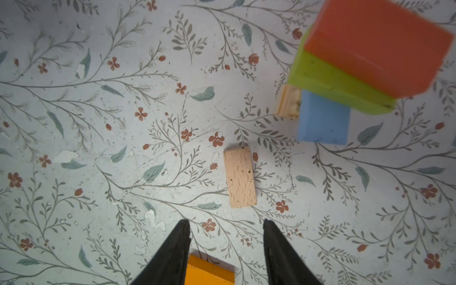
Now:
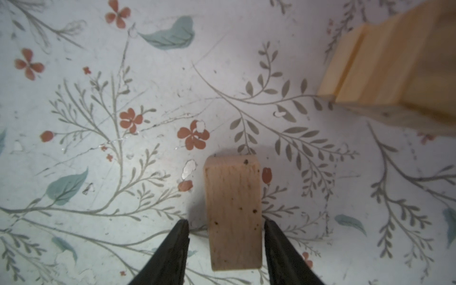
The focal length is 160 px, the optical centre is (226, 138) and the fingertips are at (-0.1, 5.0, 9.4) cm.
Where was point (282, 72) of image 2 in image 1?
[256, 105]
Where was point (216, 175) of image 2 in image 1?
[229, 155]
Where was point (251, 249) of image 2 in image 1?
[250, 193]
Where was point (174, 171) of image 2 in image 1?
[208, 158]
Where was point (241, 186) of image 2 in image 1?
[241, 159]
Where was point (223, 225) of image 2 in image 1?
[235, 180]
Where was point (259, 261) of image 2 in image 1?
[255, 200]
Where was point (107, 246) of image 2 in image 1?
[172, 205]
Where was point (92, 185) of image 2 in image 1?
[166, 170]
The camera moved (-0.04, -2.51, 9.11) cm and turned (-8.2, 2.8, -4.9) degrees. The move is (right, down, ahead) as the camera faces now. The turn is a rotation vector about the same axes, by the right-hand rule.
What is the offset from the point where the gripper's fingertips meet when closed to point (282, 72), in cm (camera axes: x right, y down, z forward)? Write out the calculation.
Same point in image 1: (256, 105)
Lens distortion: small
With the camera's turn undone = (256, 105) rotated by (8.2, -2.8, 4.9) degrees = (253, 83)
Parallax in x = 253 - 282 = -29 px
Pixels from centre = 253 - 226 = 27 px
Depth = (focal length × move right - pixels from centre × move ahead) / parallax = (160 × (-0.04) - 27 × 9.11) / (-29) = (-6.4 - 245.97) / (-29) = -252.37 / (-29) = 8.7 cm
Right of the camera ≈ 3.1 cm
Down from the camera ≈ -3.4 cm
From the fingertips = (right, down, depth) - fingertips = (3.1, -3.4, 8.7) - (-0.1, 5.0, 9.4) = (3.2, -8.4, -0.7) cm
Is that point where the fingertips would close? no
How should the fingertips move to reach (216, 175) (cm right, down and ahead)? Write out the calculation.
Same point in image 1: (229, 155)
Lens distortion: small
With the camera's turn undone = (229, 155) rotated by (8.2, -2.8, 4.9) degrees = (221, 132)
Parallax in y = 132 - 175 = -43 px
Pixels from centre = 132 - 138 = -6 px
Depth = (focal length × move down - pixels from centre × move ahead) / parallax = (160 × (-2.51) - (-6) × 9.11) / (-43) = (-401.6 - (-54.66)) / (-43) = -346.94 / (-43) = 8.1 cm
Right of the camera ≈ -0.5 cm
Down from the camera ≈ 1.7 cm
From the fingertips = (right, down, depth) - fingertips = (-0.5, 1.7, 8.1) - (-0.1, 5.0, 9.4) = (-0.4, -3.3, -1.3) cm
Is that point where the fingertips would close? no
